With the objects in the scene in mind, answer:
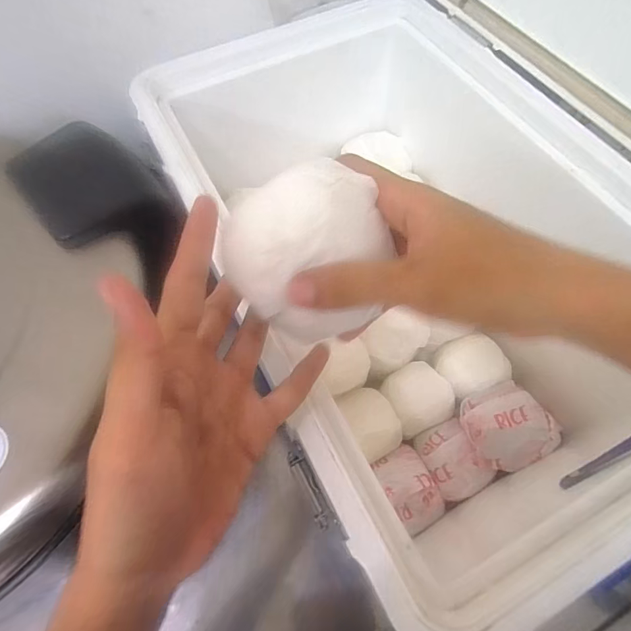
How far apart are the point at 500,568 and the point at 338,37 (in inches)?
19.28

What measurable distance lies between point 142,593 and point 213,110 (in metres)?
0.420

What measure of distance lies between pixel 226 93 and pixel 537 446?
47.6 centimetres

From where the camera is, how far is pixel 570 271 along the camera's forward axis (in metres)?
0.162

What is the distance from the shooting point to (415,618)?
193mm

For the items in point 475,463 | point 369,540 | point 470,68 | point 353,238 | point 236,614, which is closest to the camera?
point 353,238

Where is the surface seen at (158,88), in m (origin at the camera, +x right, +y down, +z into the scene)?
(-0.145, -0.209, 0.385)

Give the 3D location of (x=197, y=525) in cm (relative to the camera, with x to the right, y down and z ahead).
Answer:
(-4.9, 8.7, 17.2)

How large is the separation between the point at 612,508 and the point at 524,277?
148 mm

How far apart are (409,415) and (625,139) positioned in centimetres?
31.5

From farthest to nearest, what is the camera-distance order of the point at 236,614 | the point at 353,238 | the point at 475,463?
the point at 236,614 → the point at 475,463 → the point at 353,238

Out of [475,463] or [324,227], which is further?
[475,463]

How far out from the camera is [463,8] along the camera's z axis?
0.407 meters

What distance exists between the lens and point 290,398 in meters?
0.206

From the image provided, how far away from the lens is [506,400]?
43.9cm

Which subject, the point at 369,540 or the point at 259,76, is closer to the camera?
the point at 369,540

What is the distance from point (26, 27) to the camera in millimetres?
342

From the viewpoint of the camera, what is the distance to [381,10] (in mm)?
439

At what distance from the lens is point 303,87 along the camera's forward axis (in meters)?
0.471

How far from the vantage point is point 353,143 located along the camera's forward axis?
0.534 metres

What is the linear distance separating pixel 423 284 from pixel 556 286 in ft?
0.164

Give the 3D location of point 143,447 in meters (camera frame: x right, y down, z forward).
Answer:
(-0.056, 0.043, 0.136)

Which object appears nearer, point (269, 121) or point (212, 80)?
point (212, 80)
